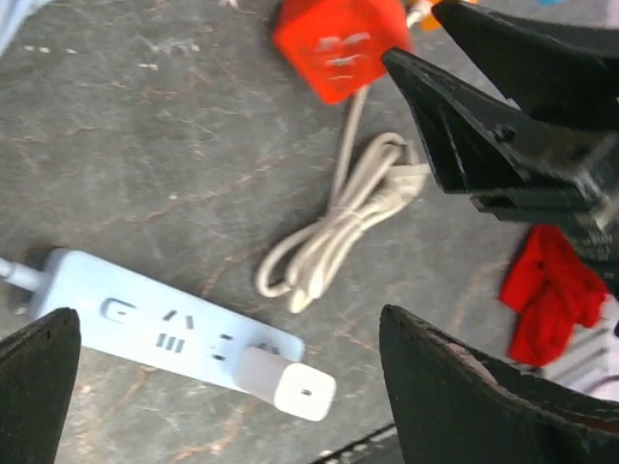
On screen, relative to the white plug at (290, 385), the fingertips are higher.
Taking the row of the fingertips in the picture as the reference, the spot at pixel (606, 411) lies below it.
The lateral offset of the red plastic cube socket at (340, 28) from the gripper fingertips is 7 cm to the right.
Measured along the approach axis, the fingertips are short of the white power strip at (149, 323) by 7 cm.
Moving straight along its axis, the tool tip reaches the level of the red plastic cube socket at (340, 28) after 22 cm.
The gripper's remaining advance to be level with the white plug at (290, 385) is 4 cm.
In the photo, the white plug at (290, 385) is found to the right of the gripper.
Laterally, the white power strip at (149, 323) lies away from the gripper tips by 4 cm to the left.
